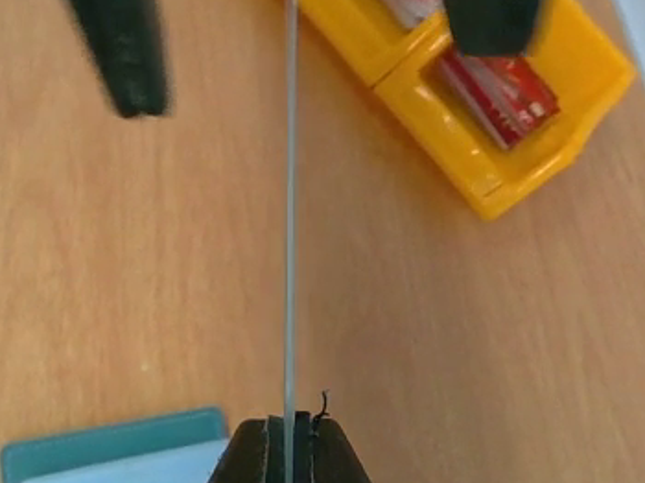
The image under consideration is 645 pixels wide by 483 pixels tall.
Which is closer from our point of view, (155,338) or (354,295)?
(155,338)

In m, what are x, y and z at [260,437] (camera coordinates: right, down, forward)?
(-0.007, 0.022, 0.084)

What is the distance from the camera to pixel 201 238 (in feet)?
1.343

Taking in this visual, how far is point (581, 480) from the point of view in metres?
0.477

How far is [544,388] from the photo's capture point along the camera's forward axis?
1.610 feet

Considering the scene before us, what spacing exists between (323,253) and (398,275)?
0.055 m

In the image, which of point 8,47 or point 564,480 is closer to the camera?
point 8,47

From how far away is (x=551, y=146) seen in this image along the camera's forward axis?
19.85 inches

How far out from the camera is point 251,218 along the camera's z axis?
43.0 cm

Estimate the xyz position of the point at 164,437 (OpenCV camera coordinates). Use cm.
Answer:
(-7.5, 9.3, 34.6)

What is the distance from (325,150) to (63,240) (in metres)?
0.183

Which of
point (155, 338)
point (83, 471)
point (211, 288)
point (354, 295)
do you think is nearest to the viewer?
point (83, 471)

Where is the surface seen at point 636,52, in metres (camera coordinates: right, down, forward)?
(0.314, -0.190, 0.730)

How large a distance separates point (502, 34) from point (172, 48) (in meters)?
0.391

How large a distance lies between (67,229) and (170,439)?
0.121 m

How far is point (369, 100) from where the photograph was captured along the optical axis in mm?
513

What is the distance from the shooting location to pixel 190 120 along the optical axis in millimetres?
435

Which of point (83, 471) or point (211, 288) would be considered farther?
point (211, 288)

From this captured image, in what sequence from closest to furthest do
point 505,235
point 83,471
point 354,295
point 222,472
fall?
point 222,472, point 83,471, point 354,295, point 505,235

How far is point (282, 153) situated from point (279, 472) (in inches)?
15.34

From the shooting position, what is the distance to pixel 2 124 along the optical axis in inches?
14.84

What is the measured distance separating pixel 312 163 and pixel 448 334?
0.139 meters

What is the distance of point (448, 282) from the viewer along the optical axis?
48.5 cm
